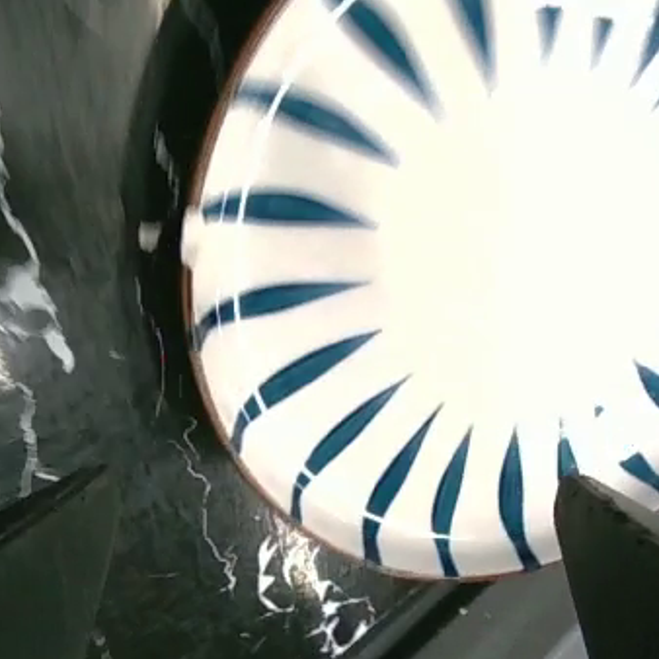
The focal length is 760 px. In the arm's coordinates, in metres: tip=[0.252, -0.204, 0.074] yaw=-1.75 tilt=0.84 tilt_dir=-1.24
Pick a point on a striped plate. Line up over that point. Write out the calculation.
Striped plate: at (500, 207)
Spot straight below the gripper: (152, 371)
Gap right in the picture ≈ 0.090 m
Gap up in the picture ≈ 0.034 m
Picture right, in the arm's axes = (cos(yaw), sin(yaw)) = (cos(-1.75), sin(-1.75)) = (-0.178, -0.984)
Picture up, in the arm's axes = (-sin(yaw), cos(yaw)) = (0.984, -0.178)
Move = gap right × picture right + gap up × picture up = 0.090 × (-0.178, -0.984) + 0.034 × (0.984, -0.178) = (0.017, -0.095) m
New position = tip + move = (0.252, -0.204) + (0.017, -0.095) = (0.269, -0.299) m
Length of the move = √(0.017² + (-0.095)²) = 0.097 m
Lined up before the move (within 0.02 m)? 0.097 ≥ 0.02, so no
